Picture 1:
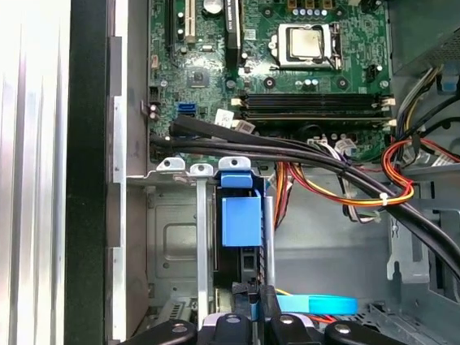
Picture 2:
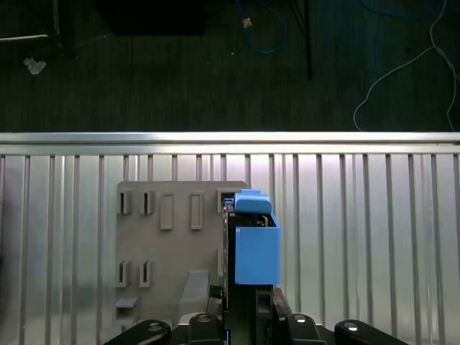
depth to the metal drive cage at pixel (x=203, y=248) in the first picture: 17.4 centimetres.
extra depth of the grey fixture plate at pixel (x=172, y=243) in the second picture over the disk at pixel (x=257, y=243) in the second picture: 32.4 centimetres.
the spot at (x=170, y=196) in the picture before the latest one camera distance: 32.3 centimetres.
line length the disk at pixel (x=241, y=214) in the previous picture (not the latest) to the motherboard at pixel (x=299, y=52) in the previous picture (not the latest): 21.3 centimetres.
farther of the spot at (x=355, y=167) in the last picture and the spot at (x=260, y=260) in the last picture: The spot at (x=355, y=167) in the last picture.
